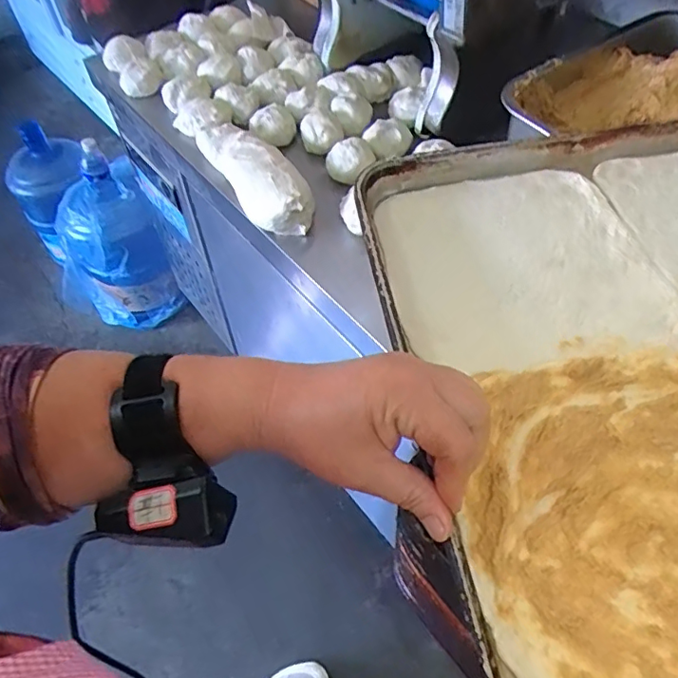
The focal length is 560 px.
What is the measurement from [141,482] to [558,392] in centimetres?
25.5

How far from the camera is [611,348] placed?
0.371m

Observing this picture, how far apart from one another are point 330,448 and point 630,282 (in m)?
0.268

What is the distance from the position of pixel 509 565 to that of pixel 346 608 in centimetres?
103.6

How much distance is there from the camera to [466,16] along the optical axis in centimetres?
66.8

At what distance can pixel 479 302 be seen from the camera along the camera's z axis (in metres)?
0.401

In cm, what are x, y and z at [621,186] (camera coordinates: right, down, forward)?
(23.4, -12.6, 46.3)

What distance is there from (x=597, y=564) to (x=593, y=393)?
10.5 cm

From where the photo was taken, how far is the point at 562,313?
1.294 ft

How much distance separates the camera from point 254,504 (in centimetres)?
132.5

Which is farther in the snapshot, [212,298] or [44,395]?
[212,298]

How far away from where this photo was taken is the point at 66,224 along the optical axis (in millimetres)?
1325

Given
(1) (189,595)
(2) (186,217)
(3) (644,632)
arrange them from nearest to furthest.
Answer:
(3) (644,632) < (2) (186,217) < (1) (189,595)

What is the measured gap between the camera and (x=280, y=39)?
39.51 inches

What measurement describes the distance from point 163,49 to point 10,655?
0.985 meters

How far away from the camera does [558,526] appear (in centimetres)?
30.7

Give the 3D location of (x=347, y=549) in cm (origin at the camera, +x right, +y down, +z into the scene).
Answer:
(1.8, 48.0, 127.5)

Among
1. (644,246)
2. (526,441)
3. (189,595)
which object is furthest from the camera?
(189,595)

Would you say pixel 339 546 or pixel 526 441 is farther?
pixel 339 546

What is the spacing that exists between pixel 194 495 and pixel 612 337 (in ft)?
0.938

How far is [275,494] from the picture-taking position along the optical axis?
1.338 metres

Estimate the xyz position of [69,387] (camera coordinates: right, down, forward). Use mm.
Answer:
(-140, 25, 291)

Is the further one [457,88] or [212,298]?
[212,298]
